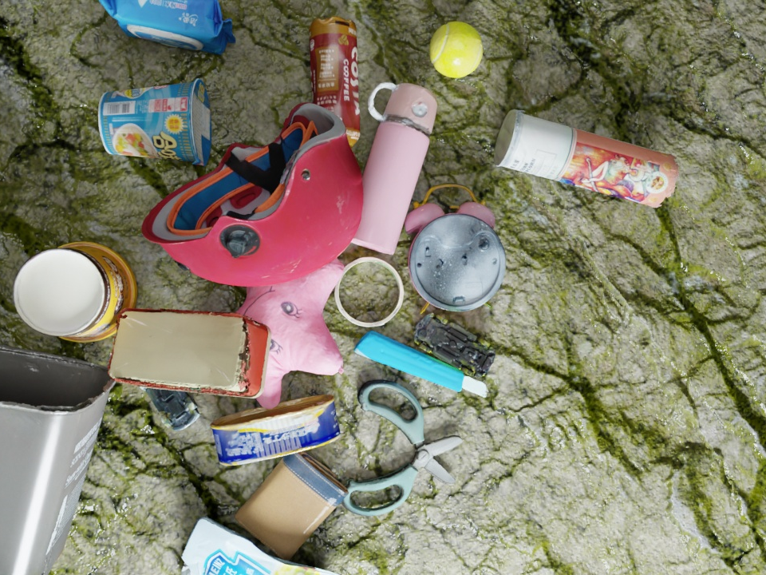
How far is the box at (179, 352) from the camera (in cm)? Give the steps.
Edges: (113, 341), (266, 358)
Actual span across the view ≈ 16.8 cm
Span in the image = √((266 − 113)² + (358 − 341)²) = 154 px
Focal length ≈ 730 px
Distance = focal length × actual span ÷ span in the image = 730 × 16.8 ÷ 154 = 79.6 cm
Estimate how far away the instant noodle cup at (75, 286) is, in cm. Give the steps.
Edges: (13, 292), (137, 292)
Actual span across the view ≈ 13.8 cm
Span in the image = 137 − 13 = 124 px
Distance = focal length × actual span ÷ span in the image = 730 × 13.8 ÷ 124 = 81.2 cm
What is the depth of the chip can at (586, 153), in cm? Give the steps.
Edges: (497, 135), (676, 183)
Actual span across the view ≈ 23.0 cm
Span in the image = √((676 − 497)² + (183 − 135)²) = 185 px
Distance = focal length × actual span ÷ span in the image = 730 × 23.0 ÷ 185 = 90.8 cm
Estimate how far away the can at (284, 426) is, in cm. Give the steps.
Edges: (215, 445), (336, 417)
Actual span across the view ≈ 14.6 cm
Span in the image = √((336 − 215)² + (445 − 417)²) = 124 px
Distance = focal length × actual span ÷ span in the image = 730 × 14.6 ÷ 124 = 86.0 cm
